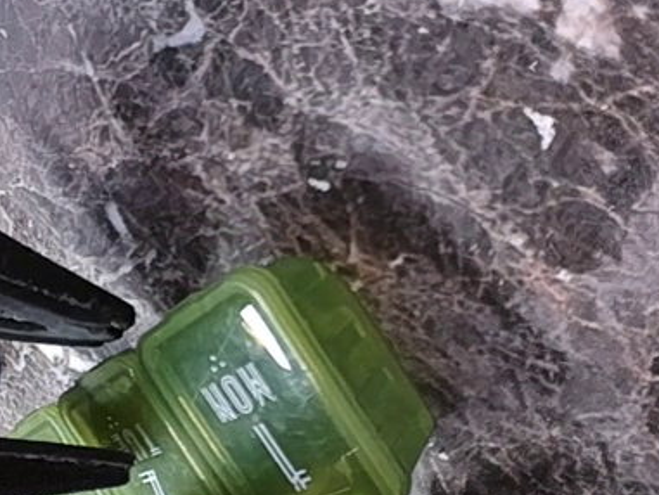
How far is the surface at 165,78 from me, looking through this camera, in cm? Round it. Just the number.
10
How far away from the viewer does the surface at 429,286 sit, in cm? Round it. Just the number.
9
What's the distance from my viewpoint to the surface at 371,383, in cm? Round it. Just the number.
8
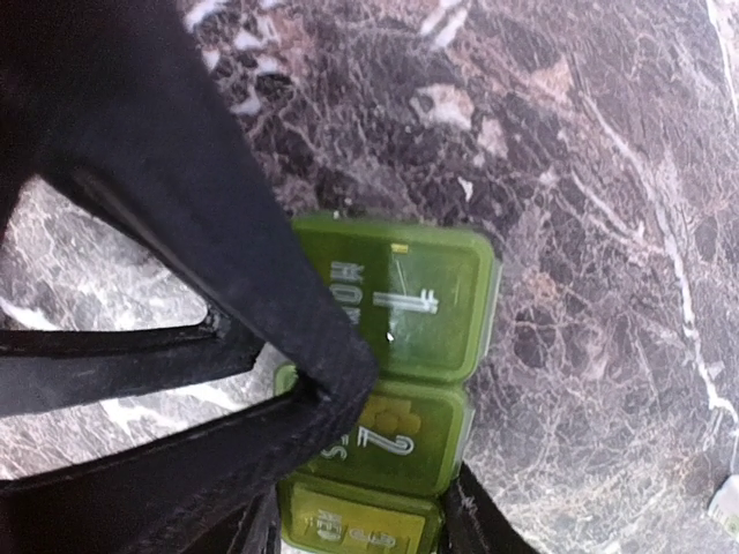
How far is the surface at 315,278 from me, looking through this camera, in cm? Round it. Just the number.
4
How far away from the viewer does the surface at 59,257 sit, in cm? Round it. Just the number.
9
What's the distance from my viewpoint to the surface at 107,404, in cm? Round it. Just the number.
10
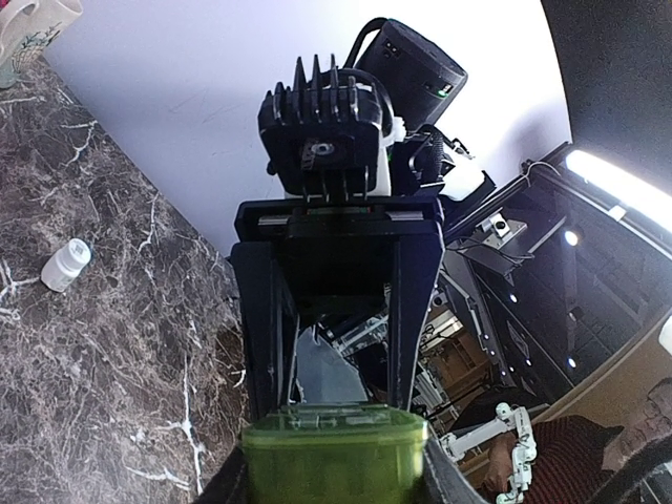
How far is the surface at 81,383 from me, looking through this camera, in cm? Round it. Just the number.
24
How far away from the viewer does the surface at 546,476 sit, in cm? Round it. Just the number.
70
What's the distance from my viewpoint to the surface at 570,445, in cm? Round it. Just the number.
74
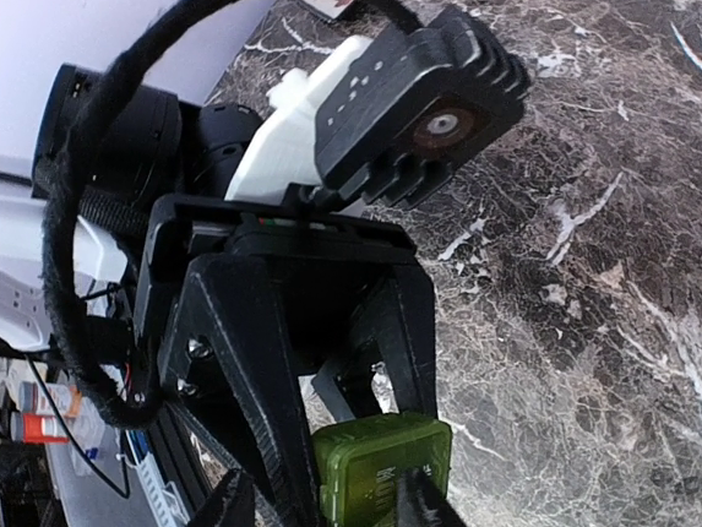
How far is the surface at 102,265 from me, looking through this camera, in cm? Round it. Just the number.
21
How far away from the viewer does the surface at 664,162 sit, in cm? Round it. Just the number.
19
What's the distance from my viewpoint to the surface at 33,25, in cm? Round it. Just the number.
36
